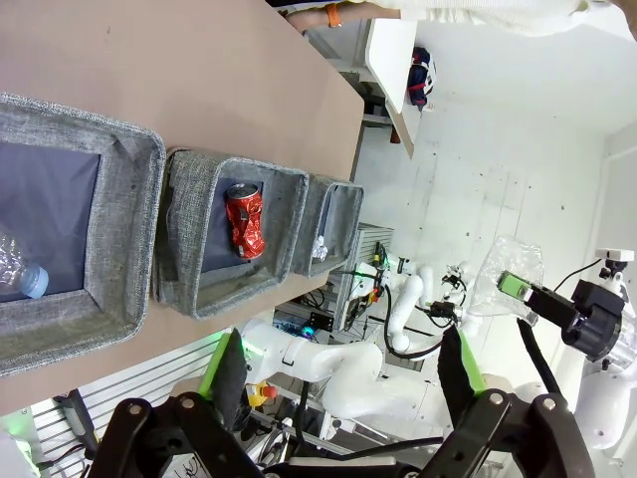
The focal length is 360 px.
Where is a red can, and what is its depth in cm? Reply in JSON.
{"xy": [244, 203], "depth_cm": 55.4}
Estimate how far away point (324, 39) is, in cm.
262.7
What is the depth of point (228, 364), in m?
0.12
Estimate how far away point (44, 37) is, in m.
0.23
